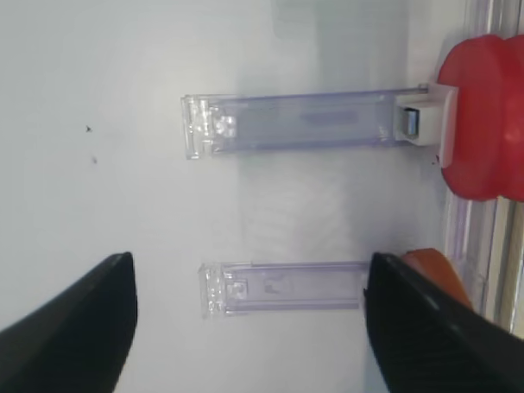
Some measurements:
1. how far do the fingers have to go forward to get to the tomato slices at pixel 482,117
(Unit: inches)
3.2
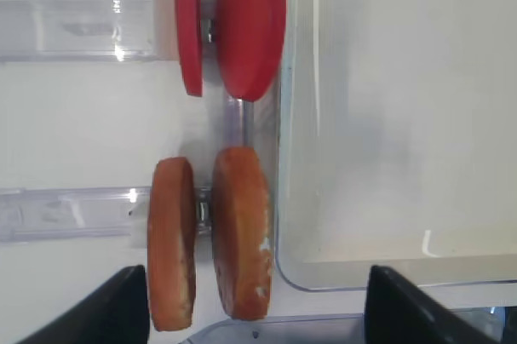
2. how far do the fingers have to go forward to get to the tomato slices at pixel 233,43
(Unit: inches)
4.7
